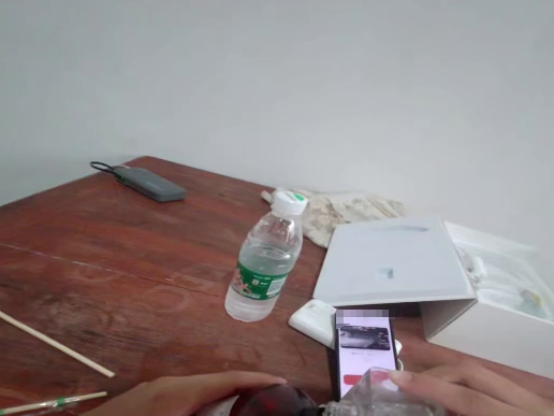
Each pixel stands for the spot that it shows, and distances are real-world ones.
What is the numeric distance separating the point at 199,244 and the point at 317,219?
0.868ft

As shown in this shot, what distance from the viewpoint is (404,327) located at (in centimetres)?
45.8

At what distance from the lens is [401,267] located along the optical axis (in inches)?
18.98

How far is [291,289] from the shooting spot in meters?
0.50

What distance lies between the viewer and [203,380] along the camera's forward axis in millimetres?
205

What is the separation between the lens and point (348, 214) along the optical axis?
785mm

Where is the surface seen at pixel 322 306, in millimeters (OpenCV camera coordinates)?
(63, 175, 428)

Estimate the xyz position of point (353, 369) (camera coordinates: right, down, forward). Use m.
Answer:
(0.087, 0.239, 0.332)

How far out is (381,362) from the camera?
342 millimetres

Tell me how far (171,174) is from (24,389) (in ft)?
2.21

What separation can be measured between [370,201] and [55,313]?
729mm

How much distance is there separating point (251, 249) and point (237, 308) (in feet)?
0.40

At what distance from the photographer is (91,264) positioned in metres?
0.46

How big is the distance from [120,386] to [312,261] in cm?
38.7

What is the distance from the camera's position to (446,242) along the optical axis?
0.53 metres

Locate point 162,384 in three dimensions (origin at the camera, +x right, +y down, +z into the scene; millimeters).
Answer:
(-82, 164, 208)

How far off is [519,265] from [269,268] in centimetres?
57.0

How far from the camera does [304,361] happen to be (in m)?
0.36
